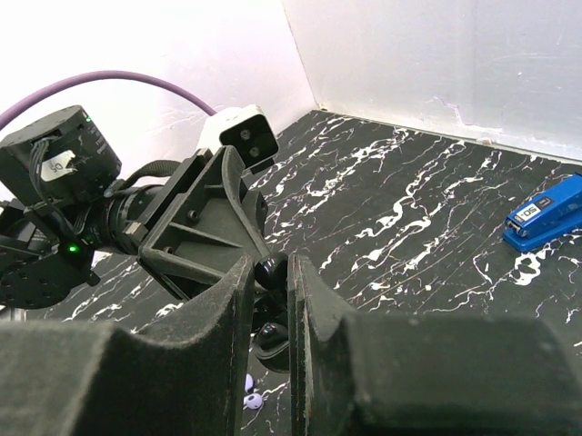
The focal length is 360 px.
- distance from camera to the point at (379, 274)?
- Around 42 centimeters.
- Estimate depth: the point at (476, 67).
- Maybe 51 centimeters.
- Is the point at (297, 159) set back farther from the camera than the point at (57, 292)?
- Yes
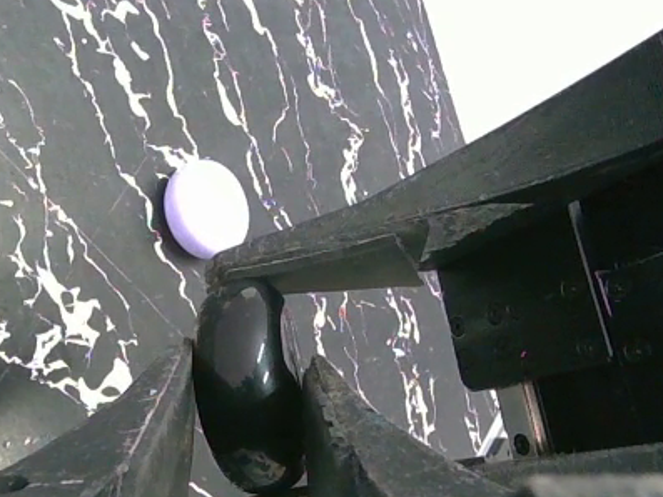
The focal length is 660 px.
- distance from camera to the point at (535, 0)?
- Around 65 centimeters.
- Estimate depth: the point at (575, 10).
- Maybe 63 centimeters.
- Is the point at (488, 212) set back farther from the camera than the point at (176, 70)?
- No
